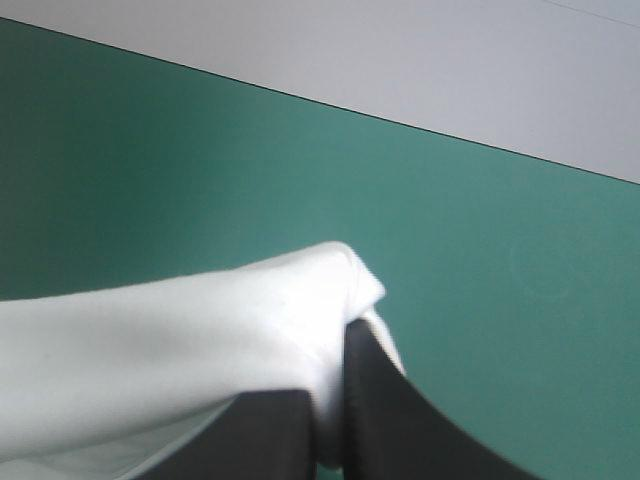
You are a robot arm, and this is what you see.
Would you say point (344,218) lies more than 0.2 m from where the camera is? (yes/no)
Yes.

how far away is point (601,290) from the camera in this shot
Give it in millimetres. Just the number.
437

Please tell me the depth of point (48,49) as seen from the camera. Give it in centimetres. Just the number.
47.0

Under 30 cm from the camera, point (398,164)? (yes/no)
No.

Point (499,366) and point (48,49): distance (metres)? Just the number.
0.488

